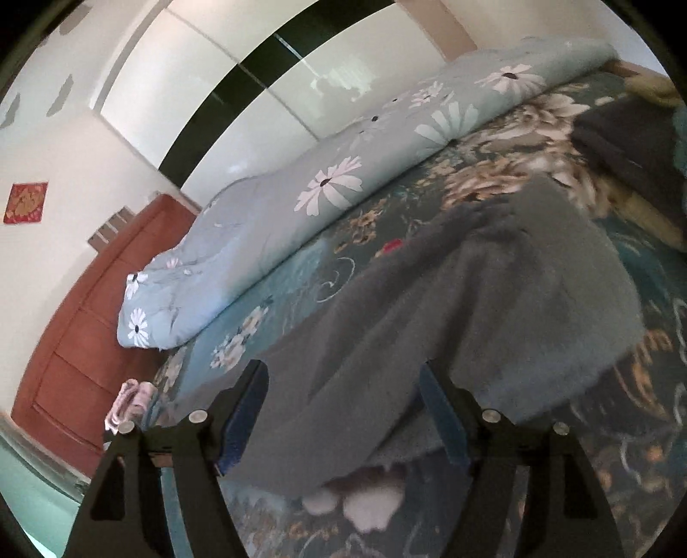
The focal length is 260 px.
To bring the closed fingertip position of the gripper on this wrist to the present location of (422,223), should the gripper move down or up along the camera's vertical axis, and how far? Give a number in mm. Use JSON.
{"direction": "up", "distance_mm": 128}

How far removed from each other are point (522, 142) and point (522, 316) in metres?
0.29

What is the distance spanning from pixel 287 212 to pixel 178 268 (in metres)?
0.70

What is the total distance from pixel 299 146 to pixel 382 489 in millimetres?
1810

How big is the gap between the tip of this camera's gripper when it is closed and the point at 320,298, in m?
0.25

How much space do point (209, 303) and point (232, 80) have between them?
152.4 cm

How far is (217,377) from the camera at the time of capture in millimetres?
483

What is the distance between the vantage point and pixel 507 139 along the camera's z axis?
0.29 meters

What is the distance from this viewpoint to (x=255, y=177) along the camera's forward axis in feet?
4.84

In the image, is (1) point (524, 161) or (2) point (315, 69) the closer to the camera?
(1) point (524, 161)

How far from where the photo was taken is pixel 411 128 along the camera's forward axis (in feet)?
1.35

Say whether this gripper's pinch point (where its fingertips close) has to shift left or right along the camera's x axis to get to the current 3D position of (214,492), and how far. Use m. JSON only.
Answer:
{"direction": "left", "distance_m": 0.032}

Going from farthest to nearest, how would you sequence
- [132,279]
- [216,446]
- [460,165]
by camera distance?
[132,279] → [460,165] → [216,446]

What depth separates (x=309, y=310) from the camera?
0.38m

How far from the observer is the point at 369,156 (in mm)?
461

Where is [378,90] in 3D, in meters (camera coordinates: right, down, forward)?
(0.227, -1.258, 1.254)

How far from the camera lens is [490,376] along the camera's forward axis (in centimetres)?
14.9

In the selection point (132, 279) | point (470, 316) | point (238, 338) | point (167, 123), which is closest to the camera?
point (470, 316)

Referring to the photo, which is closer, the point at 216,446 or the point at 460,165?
the point at 216,446

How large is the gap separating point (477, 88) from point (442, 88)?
202 millimetres

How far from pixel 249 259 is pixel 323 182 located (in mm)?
256

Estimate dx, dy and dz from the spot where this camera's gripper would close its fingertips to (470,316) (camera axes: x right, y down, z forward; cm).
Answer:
(9.8, -2.0, 5.7)

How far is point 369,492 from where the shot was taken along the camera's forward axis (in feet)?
0.51

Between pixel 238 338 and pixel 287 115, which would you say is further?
pixel 287 115

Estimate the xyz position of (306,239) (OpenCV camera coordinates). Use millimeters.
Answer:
(-73, -116, 537)

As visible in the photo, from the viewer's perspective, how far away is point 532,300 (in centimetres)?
15.6

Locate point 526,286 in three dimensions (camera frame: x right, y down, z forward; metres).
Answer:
(0.141, -0.006, 0.165)
